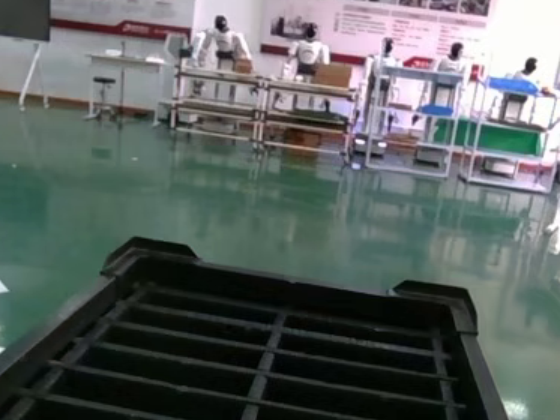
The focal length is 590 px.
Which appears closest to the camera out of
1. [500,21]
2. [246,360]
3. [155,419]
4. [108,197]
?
[155,419]

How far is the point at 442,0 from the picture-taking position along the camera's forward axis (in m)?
6.30

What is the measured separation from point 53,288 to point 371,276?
5.447ft

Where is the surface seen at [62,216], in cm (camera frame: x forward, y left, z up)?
(358.7, 132.2, -4.3)

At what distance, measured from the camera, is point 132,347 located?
0.48 meters

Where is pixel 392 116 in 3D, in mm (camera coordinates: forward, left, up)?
(6216, -1179, 976)

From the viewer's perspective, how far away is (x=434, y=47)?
638.0cm

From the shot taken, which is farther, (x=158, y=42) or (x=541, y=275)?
(x=158, y=42)

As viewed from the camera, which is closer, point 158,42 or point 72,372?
point 72,372

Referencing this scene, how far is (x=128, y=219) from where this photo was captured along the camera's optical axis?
368.0 cm

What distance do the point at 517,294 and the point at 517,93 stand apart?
322.8 cm

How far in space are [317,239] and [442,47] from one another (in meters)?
3.54

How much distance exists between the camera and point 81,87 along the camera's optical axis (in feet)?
22.72

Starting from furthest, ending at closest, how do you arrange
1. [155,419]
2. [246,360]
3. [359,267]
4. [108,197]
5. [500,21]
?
[500,21]
[108,197]
[359,267]
[246,360]
[155,419]

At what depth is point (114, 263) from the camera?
1.775 ft

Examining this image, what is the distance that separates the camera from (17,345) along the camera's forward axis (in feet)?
1.31

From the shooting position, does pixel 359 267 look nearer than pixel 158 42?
Yes

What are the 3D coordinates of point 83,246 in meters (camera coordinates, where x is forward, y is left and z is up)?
(3.142, 1.049, -0.198)

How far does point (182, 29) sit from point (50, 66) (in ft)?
5.32

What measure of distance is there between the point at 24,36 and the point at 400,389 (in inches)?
286.50

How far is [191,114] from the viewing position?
21.892ft

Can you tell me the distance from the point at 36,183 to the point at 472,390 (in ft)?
13.98

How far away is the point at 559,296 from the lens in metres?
3.39
